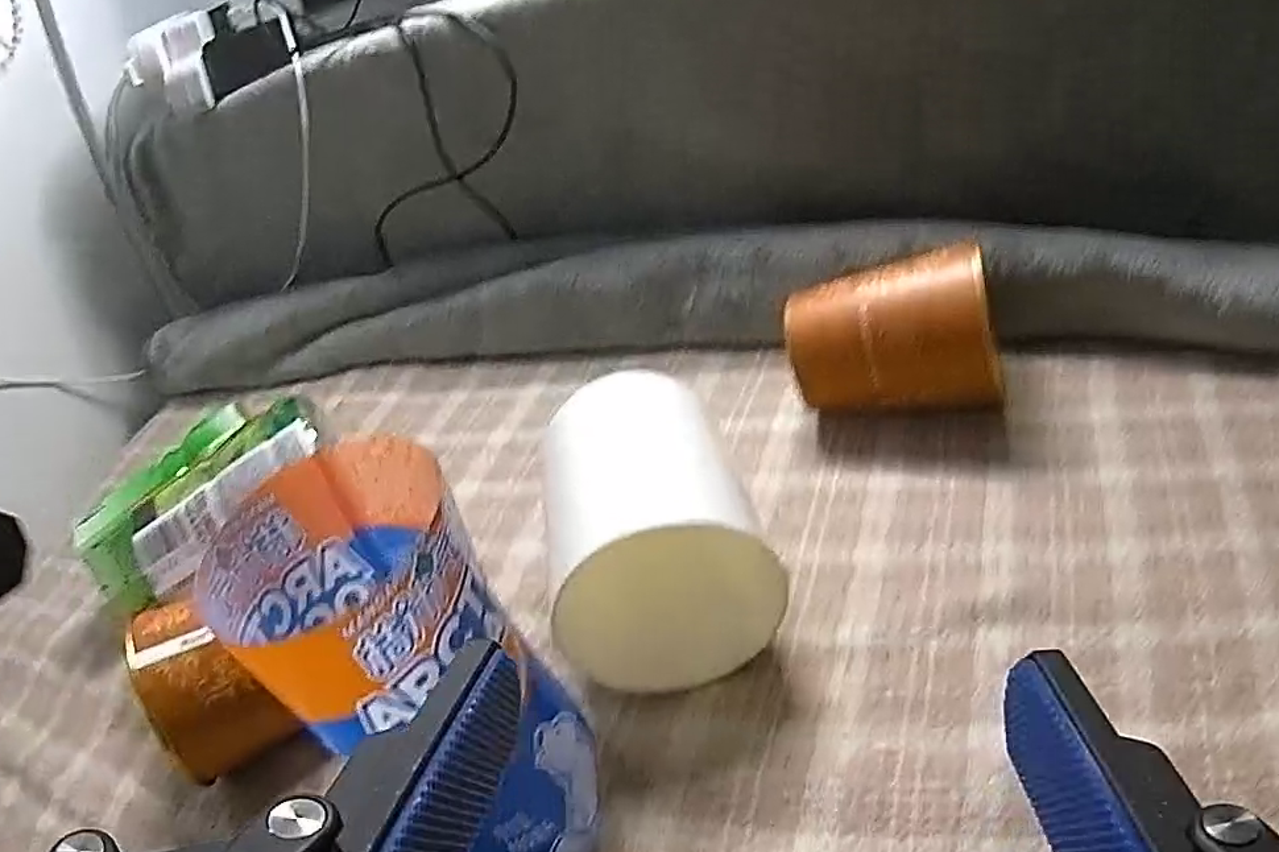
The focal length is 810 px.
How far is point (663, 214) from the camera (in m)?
0.43
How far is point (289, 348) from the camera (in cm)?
48.0
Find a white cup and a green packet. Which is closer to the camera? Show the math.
White cup: pixel (666, 569), depth ≈ 22.7 cm
Green packet: pixel (145, 533), depth ≈ 26.0 cm
Compare the depths: 22.7 < 26.0
Closer to the camera: white cup
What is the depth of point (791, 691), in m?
0.25
